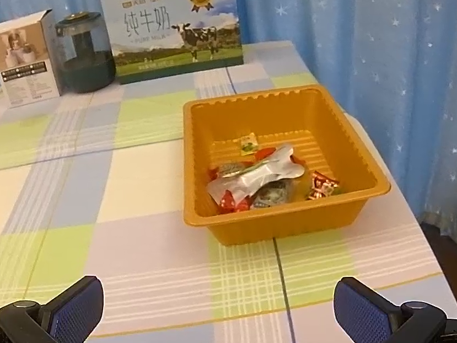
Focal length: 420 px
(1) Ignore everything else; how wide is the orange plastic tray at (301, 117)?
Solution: Just about 8.4 inches.
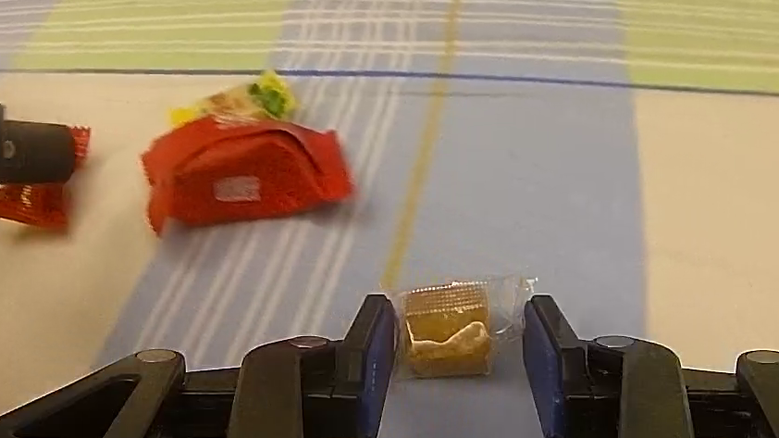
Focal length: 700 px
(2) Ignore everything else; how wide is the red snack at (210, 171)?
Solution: Just about 1.1 inches.
